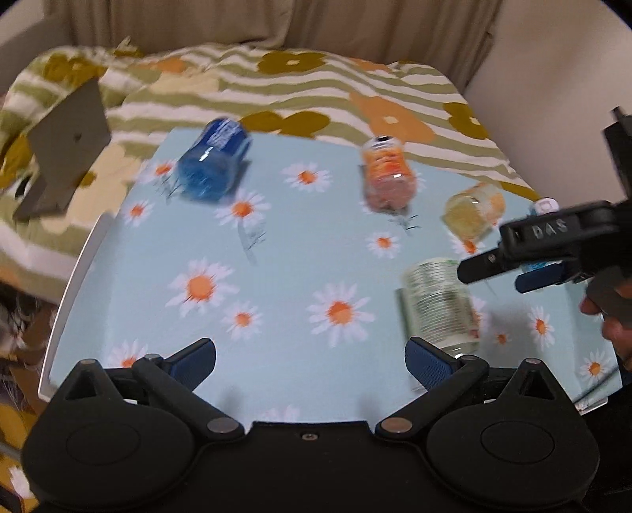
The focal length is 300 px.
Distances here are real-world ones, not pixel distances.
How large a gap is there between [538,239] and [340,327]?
0.184 m

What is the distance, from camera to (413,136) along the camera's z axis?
0.785 m

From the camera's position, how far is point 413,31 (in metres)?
1.027

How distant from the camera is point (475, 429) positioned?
2.10 inches

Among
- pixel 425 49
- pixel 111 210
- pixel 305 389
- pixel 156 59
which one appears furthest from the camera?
pixel 425 49

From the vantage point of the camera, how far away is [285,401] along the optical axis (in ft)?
0.737

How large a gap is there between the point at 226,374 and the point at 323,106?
0.745 m

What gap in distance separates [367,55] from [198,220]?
4.603ft

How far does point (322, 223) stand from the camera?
322 millimetres

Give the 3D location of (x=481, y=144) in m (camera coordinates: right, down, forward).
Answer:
(0.593, -0.448, 0.817)

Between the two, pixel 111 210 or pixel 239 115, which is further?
pixel 239 115

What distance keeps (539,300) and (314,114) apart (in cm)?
67.6

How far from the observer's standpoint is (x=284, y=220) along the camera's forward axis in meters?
0.317

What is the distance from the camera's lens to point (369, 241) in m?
0.320

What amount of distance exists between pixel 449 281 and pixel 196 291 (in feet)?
0.743

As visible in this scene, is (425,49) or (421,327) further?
(425,49)

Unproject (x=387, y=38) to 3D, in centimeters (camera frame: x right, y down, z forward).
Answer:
(38.6, -116.8, 107.5)

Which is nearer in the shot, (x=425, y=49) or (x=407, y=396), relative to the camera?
(x=407, y=396)

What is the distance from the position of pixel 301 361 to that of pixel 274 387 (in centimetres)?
3.3

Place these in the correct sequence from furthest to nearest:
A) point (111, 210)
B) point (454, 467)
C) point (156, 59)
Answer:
1. point (156, 59)
2. point (111, 210)
3. point (454, 467)

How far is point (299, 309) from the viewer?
0.879 ft

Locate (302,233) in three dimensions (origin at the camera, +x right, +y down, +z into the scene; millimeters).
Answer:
(-7, -44, 311)

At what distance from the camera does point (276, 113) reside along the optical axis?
72.7cm
